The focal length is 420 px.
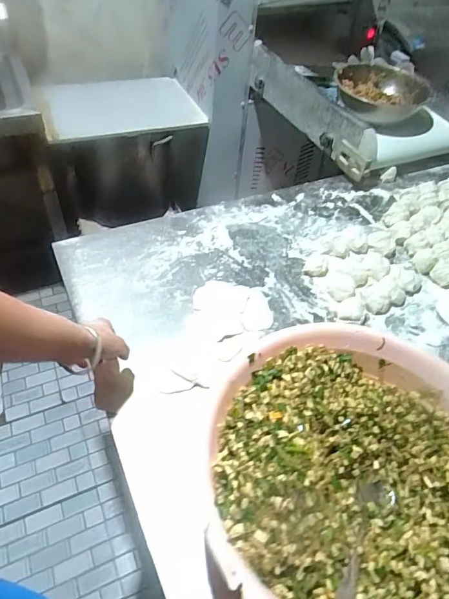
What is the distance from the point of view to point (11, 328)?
15.68 inches

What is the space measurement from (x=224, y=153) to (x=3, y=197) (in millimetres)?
783

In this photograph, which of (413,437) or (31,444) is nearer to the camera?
(413,437)

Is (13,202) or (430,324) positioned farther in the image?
(13,202)

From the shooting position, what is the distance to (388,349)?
1.772 ft

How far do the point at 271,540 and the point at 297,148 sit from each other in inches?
52.07

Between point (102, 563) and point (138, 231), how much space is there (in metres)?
0.869

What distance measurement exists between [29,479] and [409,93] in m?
1.473

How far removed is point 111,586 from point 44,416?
1.743ft

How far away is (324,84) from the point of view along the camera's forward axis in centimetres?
108.1

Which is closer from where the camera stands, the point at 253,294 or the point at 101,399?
the point at 101,399

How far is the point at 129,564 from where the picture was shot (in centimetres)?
109.1

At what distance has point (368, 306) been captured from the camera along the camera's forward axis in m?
0.718

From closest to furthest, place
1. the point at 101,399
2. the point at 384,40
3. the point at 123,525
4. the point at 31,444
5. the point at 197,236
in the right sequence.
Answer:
the point at 101,399, the point at 197,236, the point at 123,525, the point at 31,444, the point at 384,40

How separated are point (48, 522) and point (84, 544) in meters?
0.119

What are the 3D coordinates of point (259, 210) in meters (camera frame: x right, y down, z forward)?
(0.076, -0.192, 0.908)

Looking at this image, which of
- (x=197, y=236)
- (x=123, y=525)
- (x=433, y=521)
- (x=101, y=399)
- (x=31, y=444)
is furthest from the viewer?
(x=31, y=444)

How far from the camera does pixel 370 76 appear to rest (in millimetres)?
1072

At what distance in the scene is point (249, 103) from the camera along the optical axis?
131.6cm

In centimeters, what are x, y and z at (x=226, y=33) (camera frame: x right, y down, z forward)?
(0.4, -72.5, 115.3)

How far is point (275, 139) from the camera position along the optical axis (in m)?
1.423

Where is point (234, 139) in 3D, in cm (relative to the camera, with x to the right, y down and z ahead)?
(3.4, -54.6, 143.6)

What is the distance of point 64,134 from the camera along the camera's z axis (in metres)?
1.254
